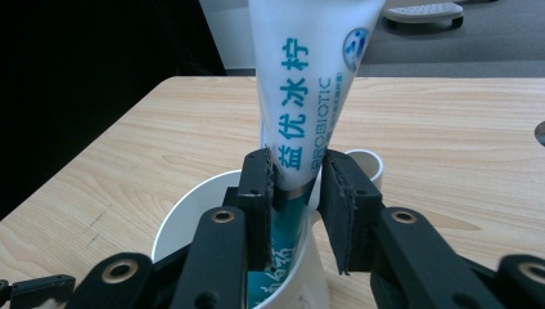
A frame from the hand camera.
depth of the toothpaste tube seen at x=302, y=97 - 73 mm
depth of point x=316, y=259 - 132 mm
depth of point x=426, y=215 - 207 mm
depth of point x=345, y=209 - 76 mm
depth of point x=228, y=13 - 1427 mm
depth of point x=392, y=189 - 230 mm
